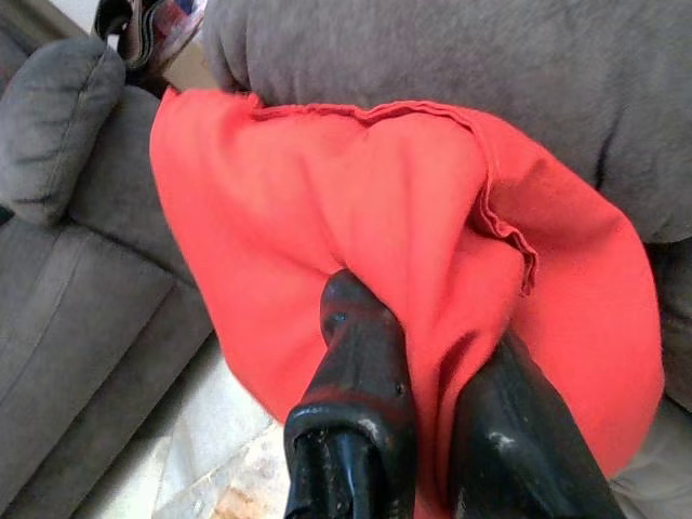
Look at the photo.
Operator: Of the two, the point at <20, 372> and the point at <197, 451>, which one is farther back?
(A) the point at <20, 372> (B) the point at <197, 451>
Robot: B
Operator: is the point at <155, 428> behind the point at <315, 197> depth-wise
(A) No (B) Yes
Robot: B
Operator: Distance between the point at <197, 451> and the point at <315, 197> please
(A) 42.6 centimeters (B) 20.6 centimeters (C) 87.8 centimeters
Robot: C
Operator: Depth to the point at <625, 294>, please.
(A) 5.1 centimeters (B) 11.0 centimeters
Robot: B
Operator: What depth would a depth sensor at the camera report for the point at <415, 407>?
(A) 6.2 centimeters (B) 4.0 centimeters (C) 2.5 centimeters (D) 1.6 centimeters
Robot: A
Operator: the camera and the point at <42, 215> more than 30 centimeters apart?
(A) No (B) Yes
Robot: B
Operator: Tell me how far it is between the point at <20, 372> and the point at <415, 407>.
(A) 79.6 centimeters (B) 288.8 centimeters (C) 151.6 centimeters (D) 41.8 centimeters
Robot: A
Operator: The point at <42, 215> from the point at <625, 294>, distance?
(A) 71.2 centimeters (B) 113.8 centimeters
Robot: A
